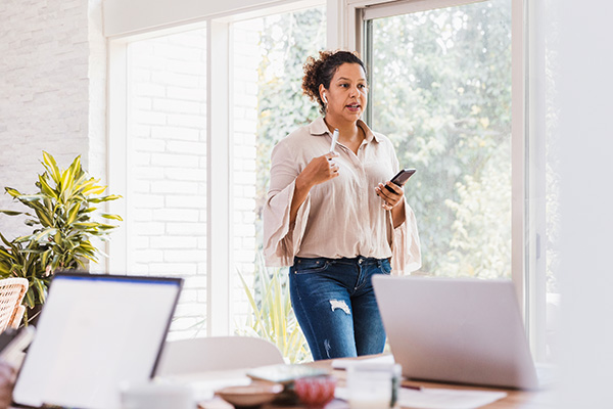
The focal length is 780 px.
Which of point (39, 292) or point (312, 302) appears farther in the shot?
point (39, 292)

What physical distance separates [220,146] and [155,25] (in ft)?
2.84

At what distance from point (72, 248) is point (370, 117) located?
1.87m

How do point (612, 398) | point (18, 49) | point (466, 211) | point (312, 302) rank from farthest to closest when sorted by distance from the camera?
point (18, 49)
point (466, 211)
point (312, 302)
point (612, 398)

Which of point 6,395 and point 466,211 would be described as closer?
point 6,395

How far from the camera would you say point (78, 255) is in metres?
4.49

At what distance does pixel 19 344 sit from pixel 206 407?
32 cm

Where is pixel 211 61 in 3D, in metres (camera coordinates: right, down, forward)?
(-0.53, -0.81, 4.42)

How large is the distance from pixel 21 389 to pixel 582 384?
895mm

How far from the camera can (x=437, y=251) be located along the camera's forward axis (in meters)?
3.38

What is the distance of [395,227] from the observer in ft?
8.83

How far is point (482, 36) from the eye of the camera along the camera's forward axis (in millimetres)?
3248

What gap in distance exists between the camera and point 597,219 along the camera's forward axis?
1.84ft

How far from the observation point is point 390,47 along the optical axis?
3.58 meters

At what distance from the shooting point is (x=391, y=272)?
8.75ft

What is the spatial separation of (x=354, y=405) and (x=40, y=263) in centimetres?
370

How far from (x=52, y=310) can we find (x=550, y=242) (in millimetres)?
2244

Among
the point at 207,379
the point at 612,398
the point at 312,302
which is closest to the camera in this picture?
the point at 612,398

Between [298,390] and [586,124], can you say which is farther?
[298,390]

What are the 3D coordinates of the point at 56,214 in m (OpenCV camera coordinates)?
(-1.42, 0.06, 4.44)

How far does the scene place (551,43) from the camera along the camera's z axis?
283 cm

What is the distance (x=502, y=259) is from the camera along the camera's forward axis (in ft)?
10.4

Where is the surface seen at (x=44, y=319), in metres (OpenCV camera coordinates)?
(-0.41, 0.18, 1.21)
